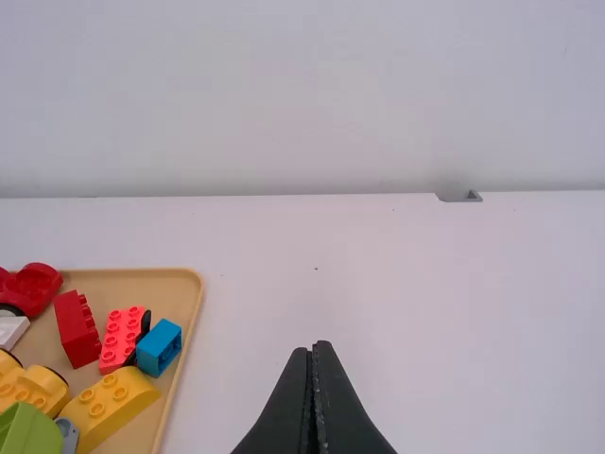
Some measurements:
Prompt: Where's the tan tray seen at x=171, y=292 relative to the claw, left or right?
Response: left

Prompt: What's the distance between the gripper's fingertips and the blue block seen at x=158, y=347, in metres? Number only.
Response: 0.229

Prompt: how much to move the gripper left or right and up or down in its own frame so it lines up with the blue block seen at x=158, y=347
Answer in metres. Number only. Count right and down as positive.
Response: (-0.118, 0.133)

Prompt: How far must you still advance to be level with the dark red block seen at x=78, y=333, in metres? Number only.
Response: 0.156

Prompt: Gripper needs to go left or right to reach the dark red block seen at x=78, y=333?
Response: left

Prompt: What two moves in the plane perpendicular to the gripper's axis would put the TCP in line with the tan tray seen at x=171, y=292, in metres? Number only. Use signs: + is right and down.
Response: (-0.141, 0.148)

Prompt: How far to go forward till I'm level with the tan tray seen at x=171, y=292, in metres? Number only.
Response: 0.237

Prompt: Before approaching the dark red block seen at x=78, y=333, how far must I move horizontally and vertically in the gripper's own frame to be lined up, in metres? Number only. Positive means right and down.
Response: (-0.185, 0.129)

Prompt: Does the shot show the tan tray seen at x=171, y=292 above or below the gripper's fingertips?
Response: above

